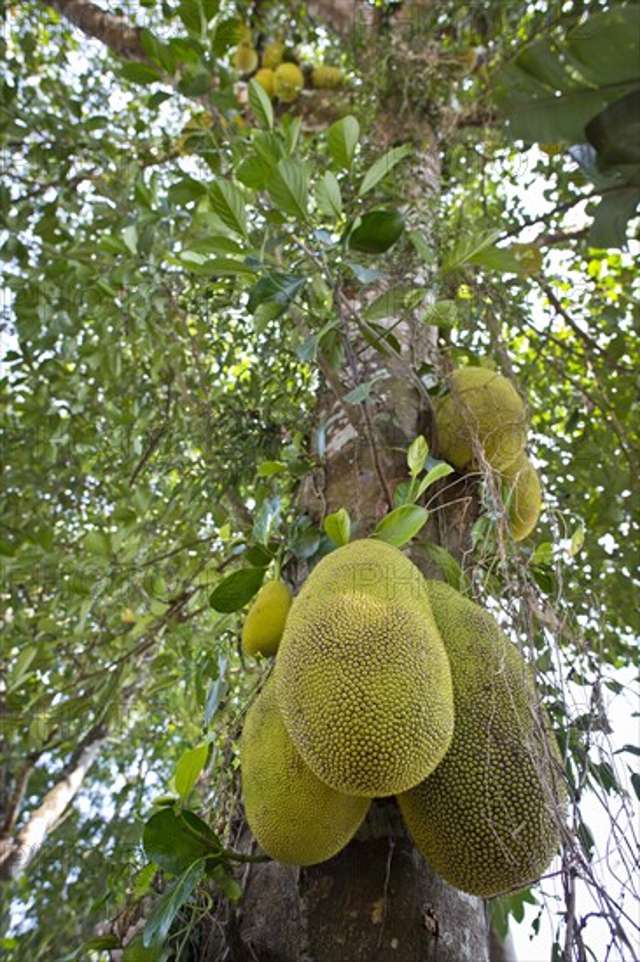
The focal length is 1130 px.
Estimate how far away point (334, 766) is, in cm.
137.5
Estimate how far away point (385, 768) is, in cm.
135.0
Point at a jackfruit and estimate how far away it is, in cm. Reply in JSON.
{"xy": [486, 763], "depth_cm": 142.9}
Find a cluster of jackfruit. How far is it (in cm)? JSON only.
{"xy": [401, 728], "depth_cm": 135.0}
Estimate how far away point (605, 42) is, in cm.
88.9
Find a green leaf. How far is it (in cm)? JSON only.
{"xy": [172, 905], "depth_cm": 151.2}
